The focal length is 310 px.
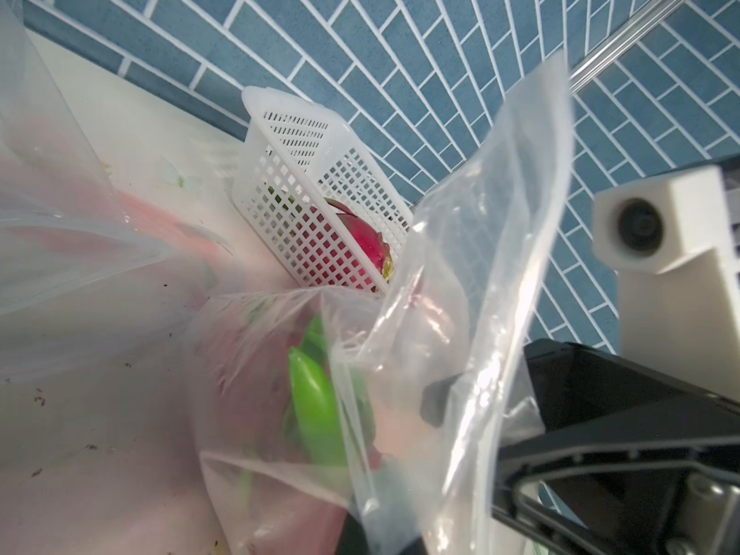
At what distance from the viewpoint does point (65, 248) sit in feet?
0.690

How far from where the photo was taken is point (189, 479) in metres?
0.190

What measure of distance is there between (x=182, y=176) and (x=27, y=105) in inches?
4.16

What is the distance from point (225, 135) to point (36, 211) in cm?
24.8

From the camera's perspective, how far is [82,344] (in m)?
0.189

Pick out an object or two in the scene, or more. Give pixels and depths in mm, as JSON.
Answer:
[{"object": "basket", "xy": [298, 144], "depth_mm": 433}]

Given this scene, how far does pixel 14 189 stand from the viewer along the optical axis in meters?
0.208

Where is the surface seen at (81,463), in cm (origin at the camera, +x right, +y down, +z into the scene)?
(-15.1, 9.1, 16.0)

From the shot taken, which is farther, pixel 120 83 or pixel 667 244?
pixel 120 83

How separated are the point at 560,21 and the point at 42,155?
71.9 cm

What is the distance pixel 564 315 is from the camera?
2.088ft

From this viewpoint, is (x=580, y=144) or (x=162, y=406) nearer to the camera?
(x=162, y=406)

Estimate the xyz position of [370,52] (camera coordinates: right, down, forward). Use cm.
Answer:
(0.1, -29.4, 45.5)

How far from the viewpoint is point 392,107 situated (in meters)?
0.549

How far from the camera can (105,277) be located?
0.219m

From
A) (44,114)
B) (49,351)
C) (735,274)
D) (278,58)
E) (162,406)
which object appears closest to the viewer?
(735,274)

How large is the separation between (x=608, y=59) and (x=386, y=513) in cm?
86.5

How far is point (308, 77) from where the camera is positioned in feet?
1.467
